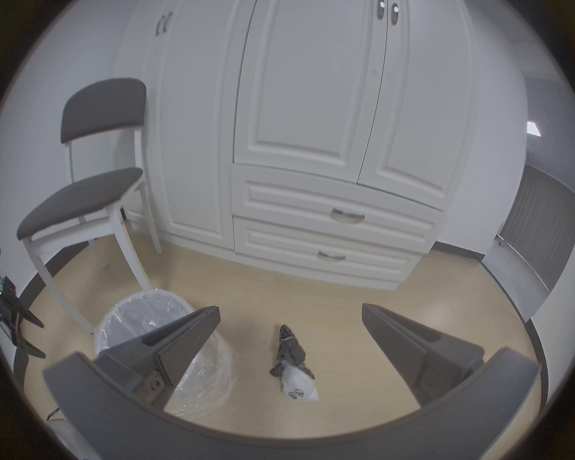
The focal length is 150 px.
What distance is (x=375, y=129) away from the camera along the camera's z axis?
0.358m

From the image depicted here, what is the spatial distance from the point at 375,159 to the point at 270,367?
26.96 inches

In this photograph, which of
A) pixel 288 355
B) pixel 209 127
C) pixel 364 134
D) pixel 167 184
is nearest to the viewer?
pixel 288 355

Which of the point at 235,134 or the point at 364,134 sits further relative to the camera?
the point at 235,134

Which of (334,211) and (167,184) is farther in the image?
(167,184)

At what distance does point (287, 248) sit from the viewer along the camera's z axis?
1.998ft

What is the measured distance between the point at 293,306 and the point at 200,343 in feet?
1.803

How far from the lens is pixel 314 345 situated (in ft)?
1.424

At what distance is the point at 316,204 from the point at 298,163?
5.45 inches

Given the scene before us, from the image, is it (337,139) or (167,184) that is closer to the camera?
(337,139)

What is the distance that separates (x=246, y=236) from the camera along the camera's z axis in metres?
0.609

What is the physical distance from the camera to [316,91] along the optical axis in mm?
332

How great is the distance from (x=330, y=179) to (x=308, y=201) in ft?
0.313

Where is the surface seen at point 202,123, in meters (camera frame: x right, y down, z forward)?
(-0.280, -0.351, 0.408)

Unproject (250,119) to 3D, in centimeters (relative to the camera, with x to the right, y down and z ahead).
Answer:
(-10.9, -32.8, 39.2)

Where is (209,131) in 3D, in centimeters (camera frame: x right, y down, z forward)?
(-25.5, -32.3, 42.0)

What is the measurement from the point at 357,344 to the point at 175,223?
91.6 cm

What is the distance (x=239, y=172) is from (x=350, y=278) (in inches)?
24.44

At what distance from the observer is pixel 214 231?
629mm

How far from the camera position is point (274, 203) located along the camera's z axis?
510 millimetres

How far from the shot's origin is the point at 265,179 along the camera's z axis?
0.470 m

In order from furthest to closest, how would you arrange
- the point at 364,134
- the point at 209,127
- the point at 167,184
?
the point at 167,184 > the point at 209,127 > the point at 364,134

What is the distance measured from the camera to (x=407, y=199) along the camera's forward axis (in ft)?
1.418
